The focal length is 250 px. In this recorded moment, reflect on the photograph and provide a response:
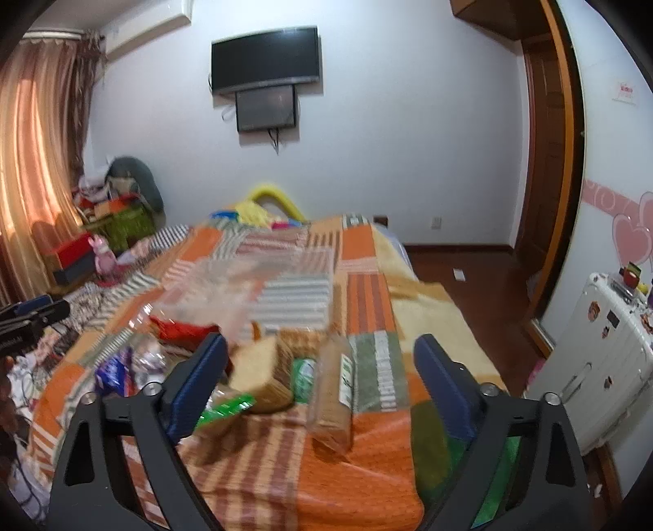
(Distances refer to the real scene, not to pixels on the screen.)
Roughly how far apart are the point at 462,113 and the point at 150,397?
209.5 centimetres

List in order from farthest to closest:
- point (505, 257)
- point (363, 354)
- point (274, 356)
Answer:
1. point (505, 257)
2. point (363, 354)
3. point (274, 356)

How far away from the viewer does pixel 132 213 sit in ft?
4.703

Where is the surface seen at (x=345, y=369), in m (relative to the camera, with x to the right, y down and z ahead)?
(0.026, 0.096, 0.234)

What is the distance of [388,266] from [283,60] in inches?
58.93

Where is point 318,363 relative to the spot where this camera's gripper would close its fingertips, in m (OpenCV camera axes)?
(-0.001, 0.059, 0.119)

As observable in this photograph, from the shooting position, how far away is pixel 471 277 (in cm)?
154.9

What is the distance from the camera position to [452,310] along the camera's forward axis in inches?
14.26

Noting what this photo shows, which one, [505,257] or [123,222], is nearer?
[123,222]

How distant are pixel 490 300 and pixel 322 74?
1811 mm

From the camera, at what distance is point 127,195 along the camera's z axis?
138.4 centimetres

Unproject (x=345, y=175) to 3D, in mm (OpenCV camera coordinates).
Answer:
(184, -653, 1642)

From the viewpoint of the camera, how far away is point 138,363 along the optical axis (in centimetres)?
25.6

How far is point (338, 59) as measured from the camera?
4.041 feet

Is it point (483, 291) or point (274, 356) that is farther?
point (483, 291)

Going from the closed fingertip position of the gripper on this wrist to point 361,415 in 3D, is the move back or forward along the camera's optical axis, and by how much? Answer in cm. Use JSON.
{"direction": "forward", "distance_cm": 7.7}

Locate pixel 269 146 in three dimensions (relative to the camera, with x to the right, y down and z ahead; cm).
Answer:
(-33.0, -83.7, 153.6)

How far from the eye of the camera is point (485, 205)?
1.710 metres

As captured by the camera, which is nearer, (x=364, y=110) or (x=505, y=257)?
(x=364, y=110)

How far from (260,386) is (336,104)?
5.572 feet

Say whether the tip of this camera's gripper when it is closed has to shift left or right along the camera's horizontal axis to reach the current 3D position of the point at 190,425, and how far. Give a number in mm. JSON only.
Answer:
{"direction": "left", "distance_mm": 46}

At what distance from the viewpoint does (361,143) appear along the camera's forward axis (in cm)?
153.0

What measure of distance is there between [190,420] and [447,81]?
6.845 feet

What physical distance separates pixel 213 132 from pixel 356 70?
3.490 ft

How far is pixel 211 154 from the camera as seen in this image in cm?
154.2

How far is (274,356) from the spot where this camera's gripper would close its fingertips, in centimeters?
13.2

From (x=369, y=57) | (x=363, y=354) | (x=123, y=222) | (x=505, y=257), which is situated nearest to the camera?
(x=363, y=354)
